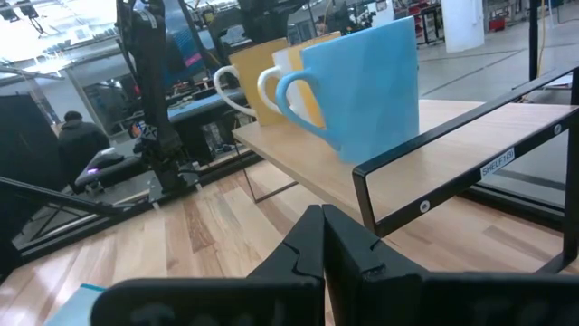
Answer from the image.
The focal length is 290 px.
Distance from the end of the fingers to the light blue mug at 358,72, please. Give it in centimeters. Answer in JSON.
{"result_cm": 12.7}

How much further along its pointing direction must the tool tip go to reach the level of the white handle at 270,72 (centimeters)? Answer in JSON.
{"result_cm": 26.4}

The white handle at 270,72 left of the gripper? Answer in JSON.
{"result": true}

